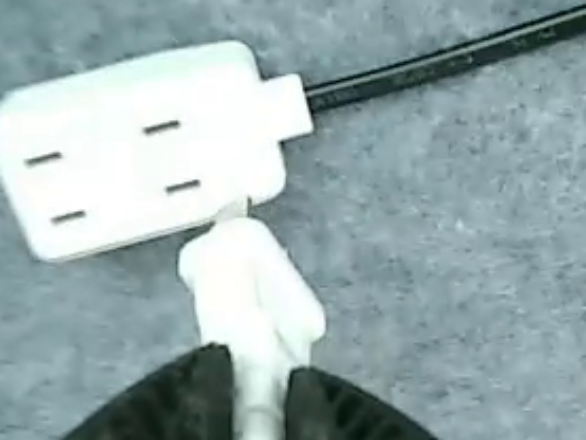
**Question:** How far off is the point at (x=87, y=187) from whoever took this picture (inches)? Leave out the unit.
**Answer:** 7.5

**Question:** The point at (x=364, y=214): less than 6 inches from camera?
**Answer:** No.

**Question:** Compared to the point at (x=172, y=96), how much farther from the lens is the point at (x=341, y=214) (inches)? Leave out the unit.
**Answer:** 1.2

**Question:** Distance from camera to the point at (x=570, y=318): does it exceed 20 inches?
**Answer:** No.

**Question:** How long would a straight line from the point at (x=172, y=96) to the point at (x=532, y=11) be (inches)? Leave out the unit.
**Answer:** 2.9

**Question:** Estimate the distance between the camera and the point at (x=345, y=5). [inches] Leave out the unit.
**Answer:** 7.6

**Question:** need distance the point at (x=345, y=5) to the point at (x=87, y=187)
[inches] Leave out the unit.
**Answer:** 2.5

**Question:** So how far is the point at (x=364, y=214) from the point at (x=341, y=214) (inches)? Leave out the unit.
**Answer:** 0.2

